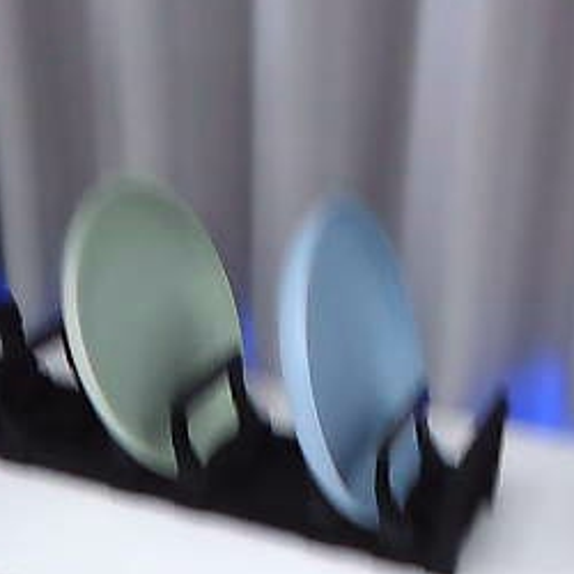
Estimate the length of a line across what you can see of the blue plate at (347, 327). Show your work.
Physical size ≈ 16.8 cm
Edge pixels: (319, 206), (376, 467)
Size in the image = √((376 - 319)² + (467 - 206)²) = 267 px
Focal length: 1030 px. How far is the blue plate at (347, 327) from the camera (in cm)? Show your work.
Depth = focal length × physical size / size in the image = 1030 × 16.8 / 267 = 64.8 cm
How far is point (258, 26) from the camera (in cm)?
81.0
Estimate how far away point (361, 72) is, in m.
0.820
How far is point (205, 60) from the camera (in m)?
0.865
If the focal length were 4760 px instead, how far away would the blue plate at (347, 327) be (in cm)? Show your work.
Depth = focal length × physical size / size in the image = 4760 × 16.8 / 267 = 299.5 cm
